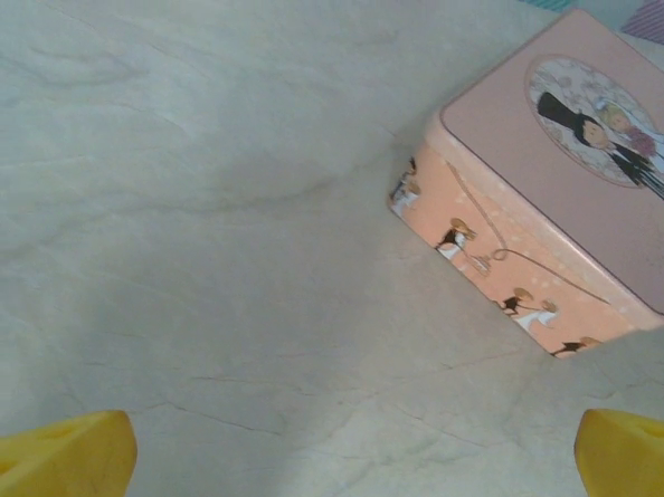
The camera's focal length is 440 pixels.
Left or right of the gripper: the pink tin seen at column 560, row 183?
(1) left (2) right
(2)
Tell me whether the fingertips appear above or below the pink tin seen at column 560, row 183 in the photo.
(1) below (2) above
(1)
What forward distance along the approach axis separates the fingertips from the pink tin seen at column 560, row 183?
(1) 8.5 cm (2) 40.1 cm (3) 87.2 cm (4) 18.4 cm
(4)
